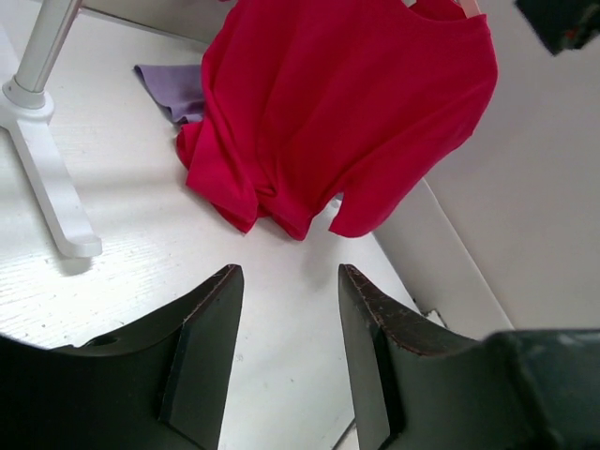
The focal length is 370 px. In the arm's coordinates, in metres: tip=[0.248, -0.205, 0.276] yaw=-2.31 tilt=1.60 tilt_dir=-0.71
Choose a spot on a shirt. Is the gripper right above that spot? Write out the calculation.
Shirt: at (347, 103)
Spot straight below the gripper: (81, 412)
Gap right in the image ≈ 0.154 m
Gap up in the image ≈ 0.398 m
Image right, in the arm's axes = (cos(yaw), sin(yaw)) = (cos(-2.31), sin(-2.31)) = (-0.674, -0.739)
Image up, in the arm's axes = (-sin(yaw), cos(yaw)) = (0.739, -0.674)
Move = gap right × image right + gap up × image up = 0.154 × (-0.674, -0.739) + 0.398 × (0.739, -0.674) = (0.190, -0.382) m
New position = tip + move = (0.248, -0.205) + (0.190, -0.382) = (0.438, -0.587) m
Length of the move = √(0.190² + (-0.382)²) = 0.427 m
Lined up (within 0.02 m)? 0.427 ≥ 0.02, so no
